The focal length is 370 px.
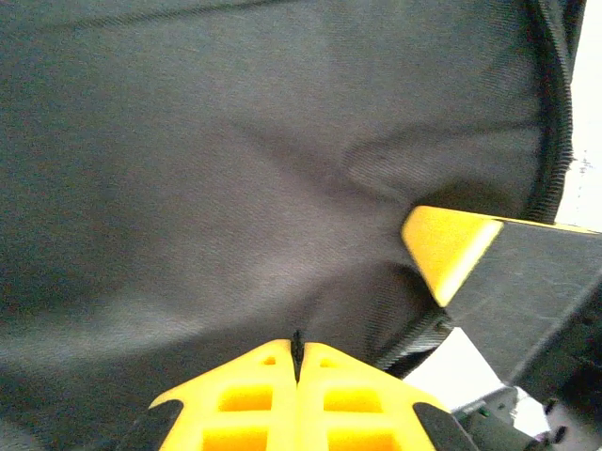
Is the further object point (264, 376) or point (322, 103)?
point (322, 103)

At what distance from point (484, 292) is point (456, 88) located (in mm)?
92

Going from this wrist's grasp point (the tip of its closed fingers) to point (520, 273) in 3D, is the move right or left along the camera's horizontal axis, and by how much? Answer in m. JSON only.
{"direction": "right", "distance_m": 0.073}

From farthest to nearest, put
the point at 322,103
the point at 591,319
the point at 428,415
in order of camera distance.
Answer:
the point at 322,103
the point at 591,319
the point at 428,415

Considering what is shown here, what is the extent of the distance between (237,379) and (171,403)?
1.3 cm

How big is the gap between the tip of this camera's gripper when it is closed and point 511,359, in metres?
0.078

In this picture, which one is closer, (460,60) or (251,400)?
(251,400)

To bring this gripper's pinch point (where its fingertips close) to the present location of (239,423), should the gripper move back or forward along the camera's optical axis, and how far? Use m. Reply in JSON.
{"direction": "back", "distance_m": 0.035}

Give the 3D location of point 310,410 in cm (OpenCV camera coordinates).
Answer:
(0.3, 3.0, 6.2)

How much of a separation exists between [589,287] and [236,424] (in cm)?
11.3

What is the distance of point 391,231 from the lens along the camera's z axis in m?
0.167

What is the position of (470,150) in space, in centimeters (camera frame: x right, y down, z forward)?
(7.9, -3.5, 16.6)

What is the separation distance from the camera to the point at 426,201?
0.546ft

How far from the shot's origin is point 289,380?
0.071 meters

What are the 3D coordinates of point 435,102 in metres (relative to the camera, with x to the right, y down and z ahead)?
(0.062, -0.055, 0.160)

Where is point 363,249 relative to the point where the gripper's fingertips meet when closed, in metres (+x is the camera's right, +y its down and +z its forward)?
(0.030, -0.025, 0.070)

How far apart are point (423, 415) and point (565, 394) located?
3.77 inches

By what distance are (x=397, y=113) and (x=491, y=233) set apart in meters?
0.064

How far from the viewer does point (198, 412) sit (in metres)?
0.061

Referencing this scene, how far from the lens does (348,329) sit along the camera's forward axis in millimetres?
167

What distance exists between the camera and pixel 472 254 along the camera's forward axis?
0.127m

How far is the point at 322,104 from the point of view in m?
0.148

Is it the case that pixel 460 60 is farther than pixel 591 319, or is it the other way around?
pixel 460 60

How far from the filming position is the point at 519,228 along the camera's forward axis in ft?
0.393

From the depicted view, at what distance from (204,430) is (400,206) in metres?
0.130

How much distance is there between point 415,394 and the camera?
0.219 feet

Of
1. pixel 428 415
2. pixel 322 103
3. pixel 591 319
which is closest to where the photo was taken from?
pixel 428 415
